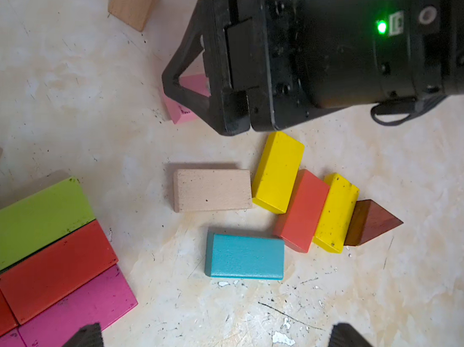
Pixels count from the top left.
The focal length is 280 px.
(1) how long is the yellow block near column 272, row 186 actually, not in the image
Report lengths in m.
Solution: 0.063 metres.
